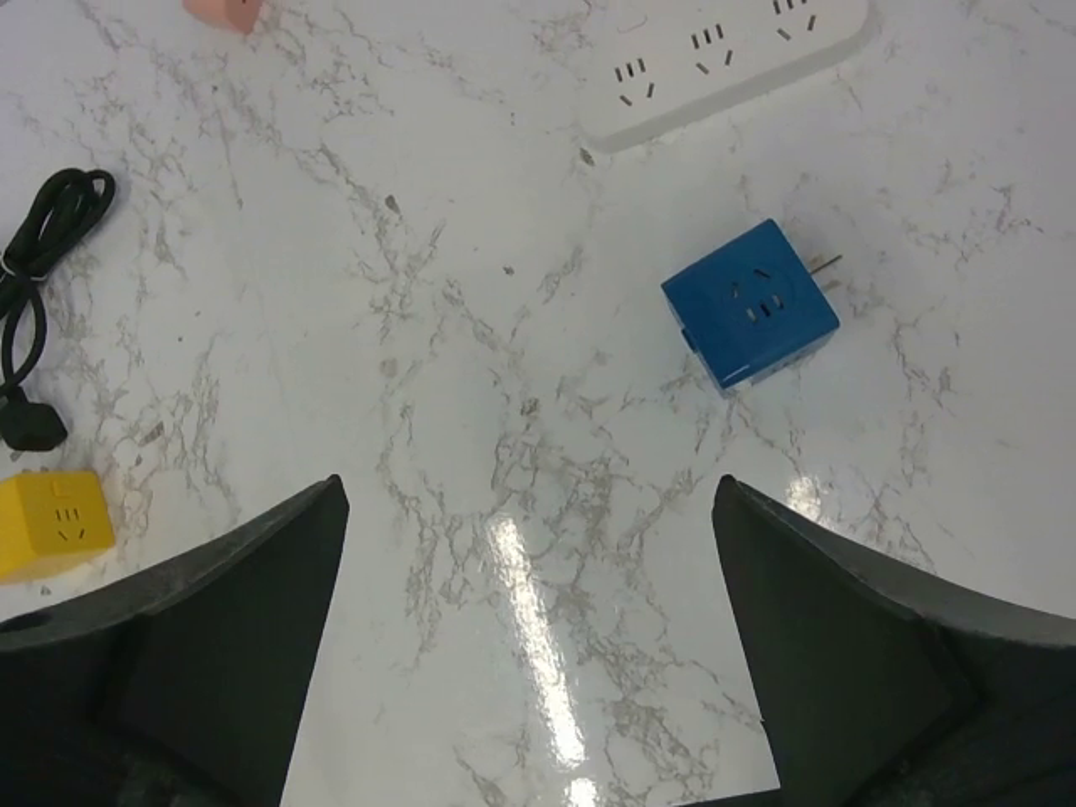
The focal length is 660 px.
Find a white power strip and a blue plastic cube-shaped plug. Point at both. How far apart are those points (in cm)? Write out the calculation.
White power strip: at (678, 63), depth ≈ 34.1 cm
Blue plastic cube-shaped plug: at (752, 311), depth ≈ 29.5 cm
Difference across the image ≈ 13.9 cm
Depth difference = 34.1 − 29.5 = 4.6 cm
Distance = √(difference across the image² + depth difference²) = √(13.9² + 4.6²) = 14.6 cm
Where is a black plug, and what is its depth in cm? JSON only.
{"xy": [31, 427], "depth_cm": 46.3}
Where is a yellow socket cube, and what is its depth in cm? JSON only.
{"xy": [54, 513], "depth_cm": 43.4}
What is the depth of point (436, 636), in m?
0.389
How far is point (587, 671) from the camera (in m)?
0.362
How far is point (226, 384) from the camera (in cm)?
44.8
